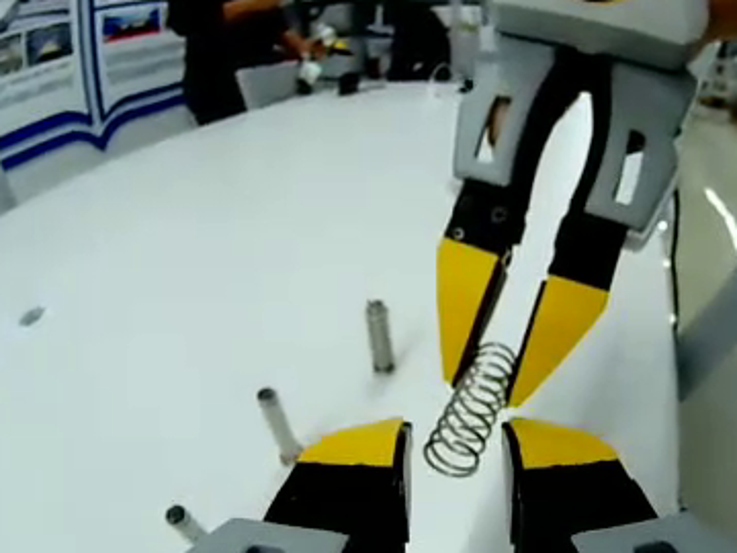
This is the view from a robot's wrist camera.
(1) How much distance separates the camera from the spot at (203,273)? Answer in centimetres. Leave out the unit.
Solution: 45.2
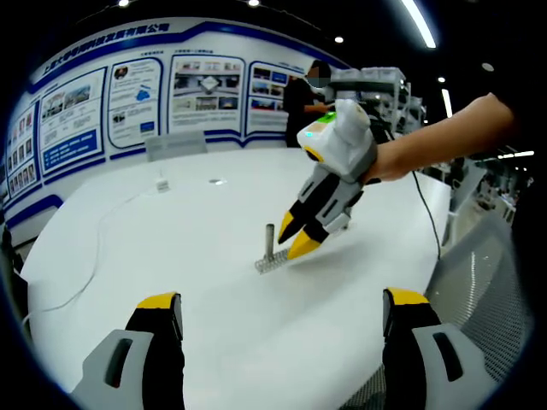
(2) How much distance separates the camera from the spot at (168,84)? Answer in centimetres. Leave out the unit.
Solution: 139.6
